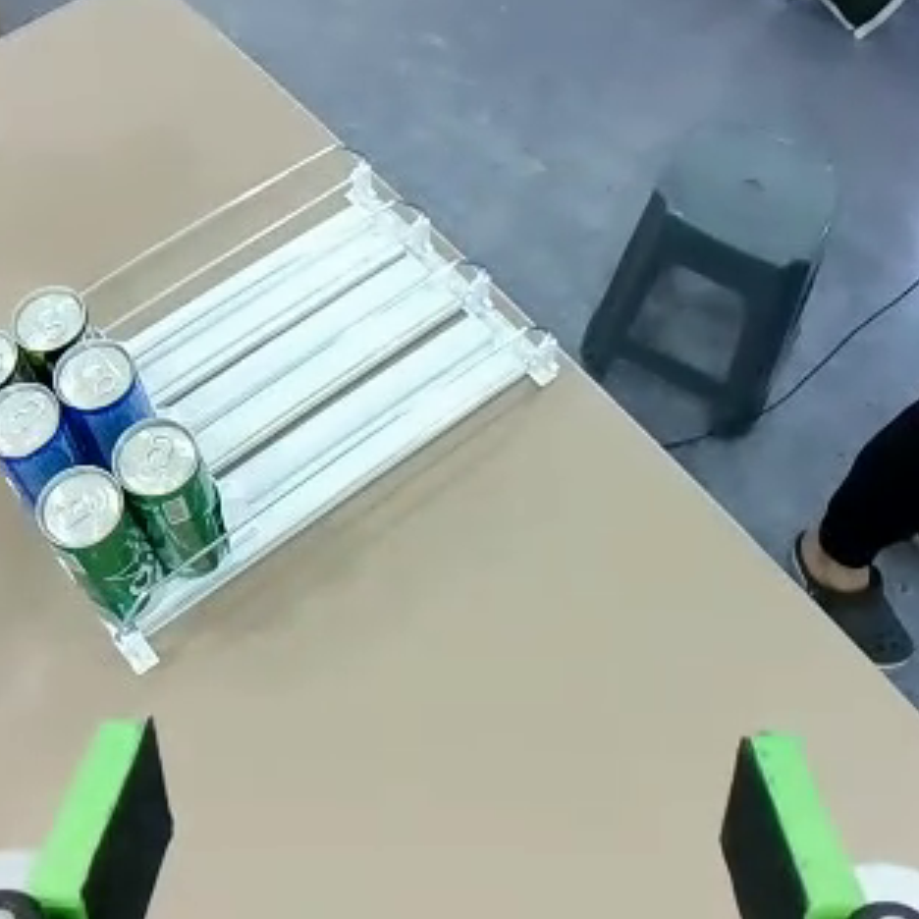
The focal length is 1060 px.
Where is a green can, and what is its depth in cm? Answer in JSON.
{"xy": [172, 490], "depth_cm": 59.6}
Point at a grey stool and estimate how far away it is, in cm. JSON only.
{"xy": [740, 210], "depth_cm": 148.6}
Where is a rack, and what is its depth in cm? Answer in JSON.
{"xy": [322, 357], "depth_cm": 79.6}
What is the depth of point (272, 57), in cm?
219.4
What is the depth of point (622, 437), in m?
0.774
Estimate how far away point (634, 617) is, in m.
0.708
